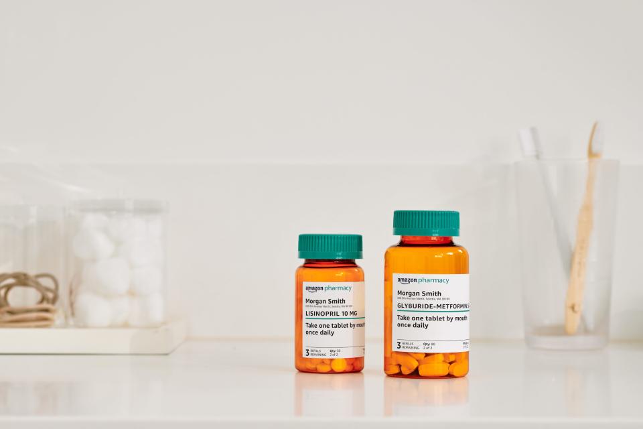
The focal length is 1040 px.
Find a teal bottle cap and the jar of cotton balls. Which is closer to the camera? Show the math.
Teal bottle cap: at (426, 222), depth ≈ 70.1 cm
Jar of cotton balls: at (116, 263), depth ≈ 83.5 cm
Depths: 70.1 < 83.5
Closer to the camera: teal bottle cap
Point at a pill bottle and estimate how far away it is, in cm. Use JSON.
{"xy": [426, 297], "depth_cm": 69.4}
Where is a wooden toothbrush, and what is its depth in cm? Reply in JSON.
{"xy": [583, 238], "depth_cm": 85.3}
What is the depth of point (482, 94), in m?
0.929
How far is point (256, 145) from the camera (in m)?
0.925
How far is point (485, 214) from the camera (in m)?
0.916
